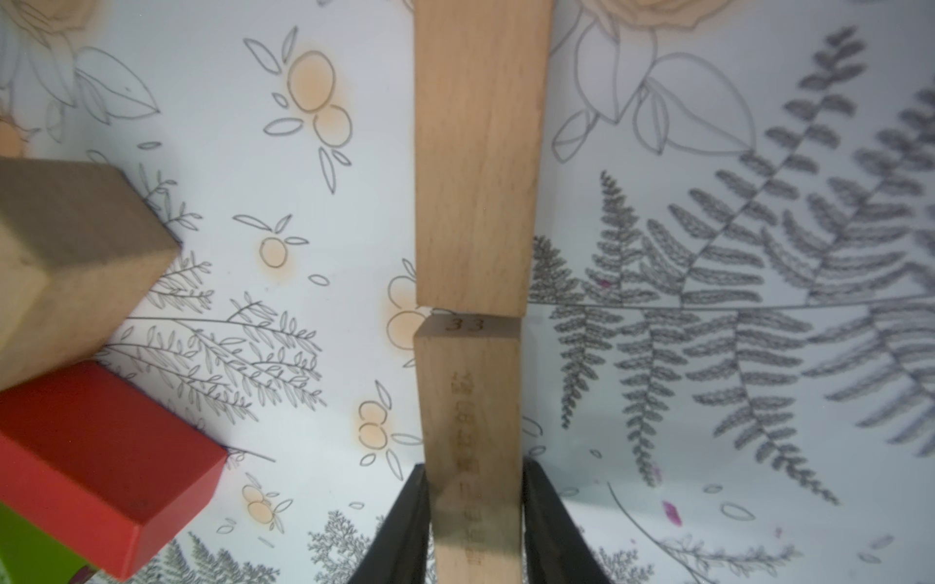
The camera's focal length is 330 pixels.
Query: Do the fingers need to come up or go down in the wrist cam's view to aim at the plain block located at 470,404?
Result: Up
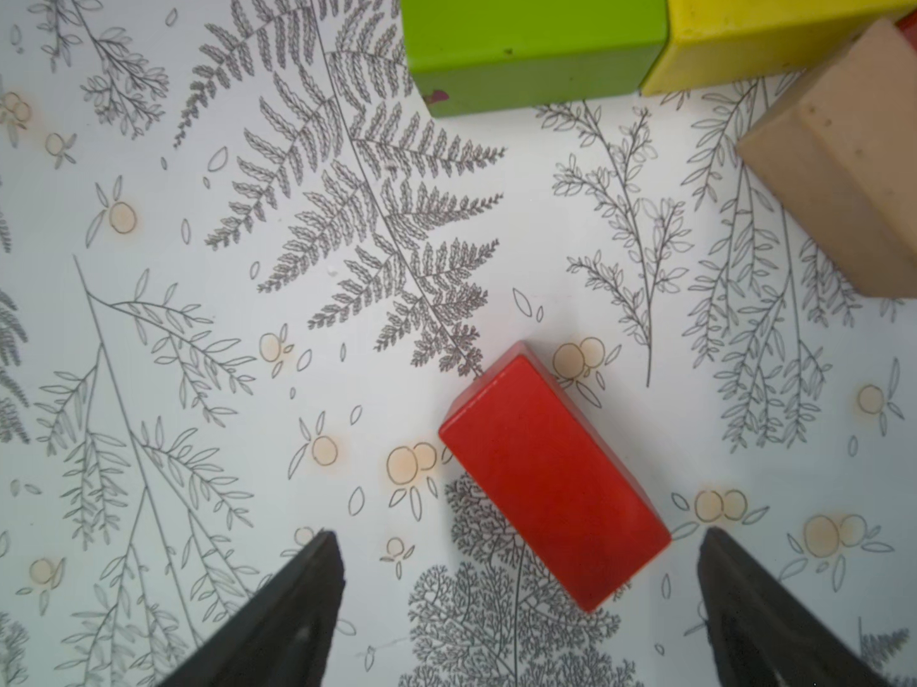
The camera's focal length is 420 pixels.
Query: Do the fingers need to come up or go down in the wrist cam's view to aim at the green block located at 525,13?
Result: Up
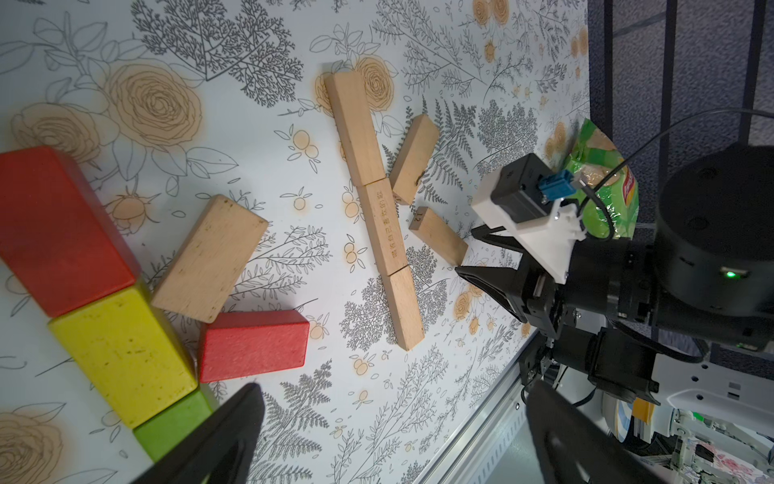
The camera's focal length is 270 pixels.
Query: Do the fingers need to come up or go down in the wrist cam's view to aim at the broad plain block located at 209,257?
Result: Up
